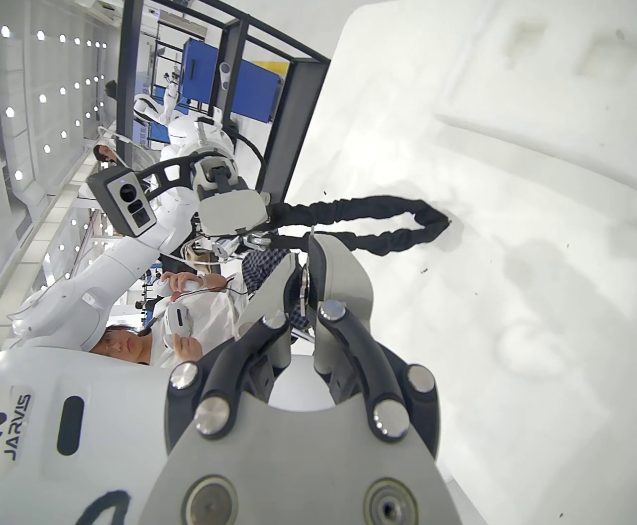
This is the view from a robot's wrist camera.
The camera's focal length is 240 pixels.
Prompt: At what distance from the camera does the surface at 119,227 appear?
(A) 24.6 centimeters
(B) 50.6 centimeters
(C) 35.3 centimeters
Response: (A)

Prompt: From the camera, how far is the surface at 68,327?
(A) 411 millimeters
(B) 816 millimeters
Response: (A)

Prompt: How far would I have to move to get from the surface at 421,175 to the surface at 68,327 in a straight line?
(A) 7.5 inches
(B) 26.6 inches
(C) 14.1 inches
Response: (B)

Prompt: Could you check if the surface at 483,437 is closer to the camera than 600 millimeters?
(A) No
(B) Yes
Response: (B)

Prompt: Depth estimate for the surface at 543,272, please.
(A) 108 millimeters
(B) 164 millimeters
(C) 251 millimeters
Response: (C)

